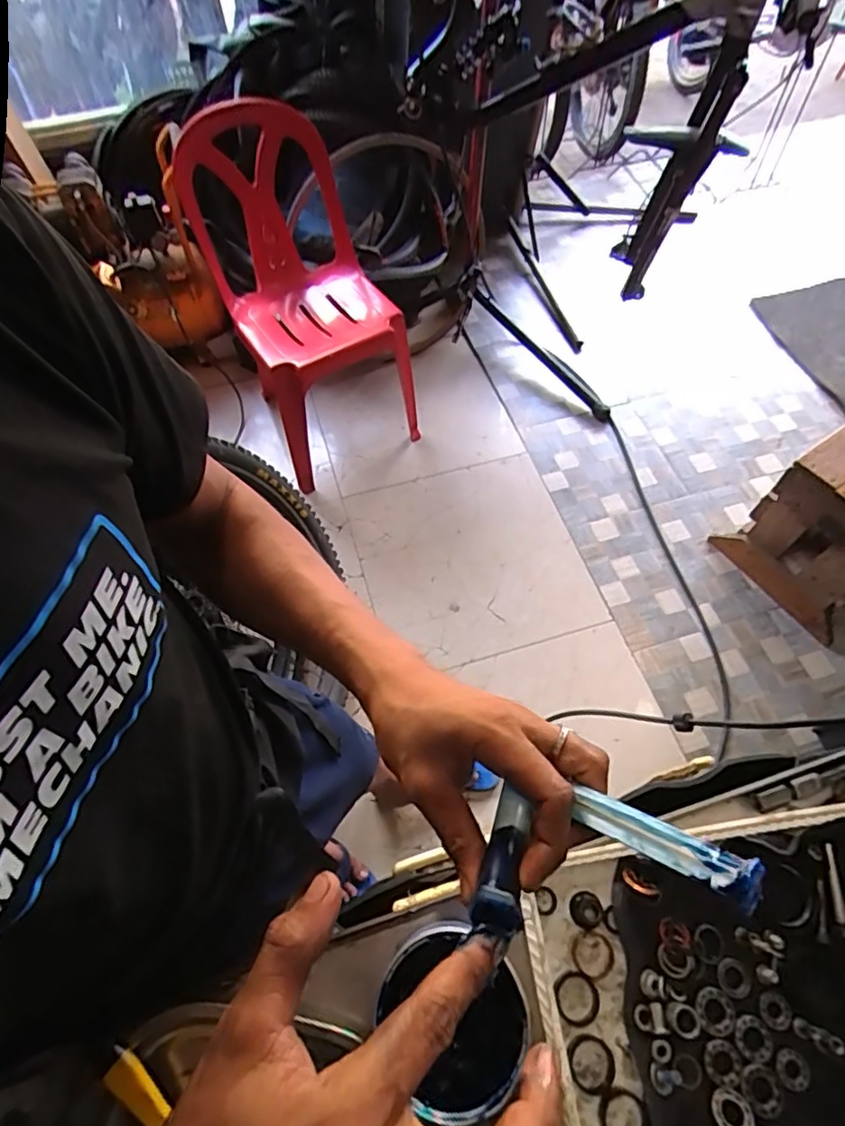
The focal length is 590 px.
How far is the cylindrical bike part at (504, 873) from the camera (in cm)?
29.6
